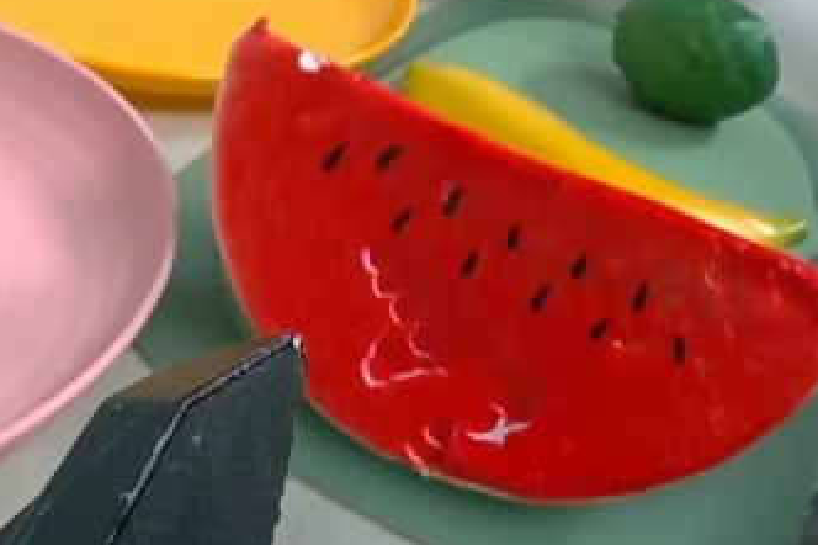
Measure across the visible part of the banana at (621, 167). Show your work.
Actual span ≈ 14.3 cm
Opposite edges: (406, 69), (790, 244)
Span in the image = sqrt((790 - 406)^2 + (244 - 69)^2) = 422 px
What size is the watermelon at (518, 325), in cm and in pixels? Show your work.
Actual span ≈ 13.2 cm
Opposite edges: (216, 193), (764, 433)
Span in the image = sqrt((764 - 216)^2 + (433 - 193)^2) = 598 px
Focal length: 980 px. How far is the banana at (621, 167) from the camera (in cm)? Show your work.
Depth = focal length * actual span / span in the image = 980 * 14.3 / 422 = 33.2 cm
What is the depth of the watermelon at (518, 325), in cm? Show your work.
Depth = focal length * actual span / span in the image = 980 * 13.2 / 598 = 21.6 cm
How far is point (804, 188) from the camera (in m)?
0.39
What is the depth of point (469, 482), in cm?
21.5
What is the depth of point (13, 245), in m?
0.24
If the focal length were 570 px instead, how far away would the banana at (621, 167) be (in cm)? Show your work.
Depth = focal length * actual span / span in the image = 570 * 14.3 / 422 = 19.3 cm
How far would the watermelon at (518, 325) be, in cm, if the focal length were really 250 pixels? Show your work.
Depth = focal length * actual span / span in the image = 250 * 13.2 / 598 = 5.5 cm
